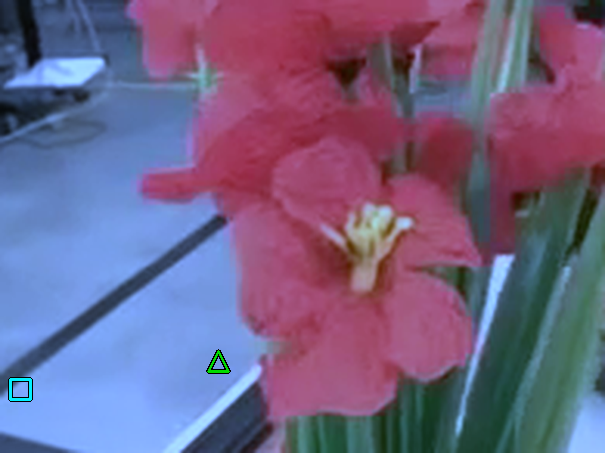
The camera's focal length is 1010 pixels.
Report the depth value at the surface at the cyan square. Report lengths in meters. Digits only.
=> 2.28
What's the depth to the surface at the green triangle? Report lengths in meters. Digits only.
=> 2.32
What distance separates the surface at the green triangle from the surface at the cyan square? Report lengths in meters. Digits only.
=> 0.46
